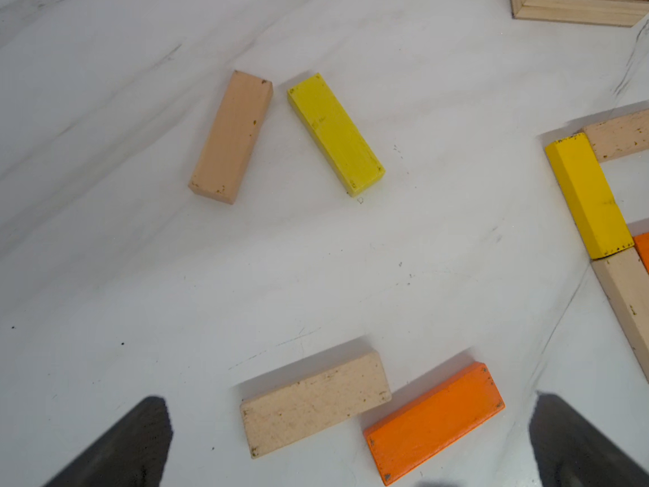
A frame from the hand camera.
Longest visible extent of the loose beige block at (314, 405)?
I'd put the loose beige block at (314, 405) at 8.8 cm.
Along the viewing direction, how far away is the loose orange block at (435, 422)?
Around 23.6 cm.
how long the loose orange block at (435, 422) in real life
It's about 8.8 cm long.
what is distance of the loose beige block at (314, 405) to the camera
Estimated at 23.0 cm.
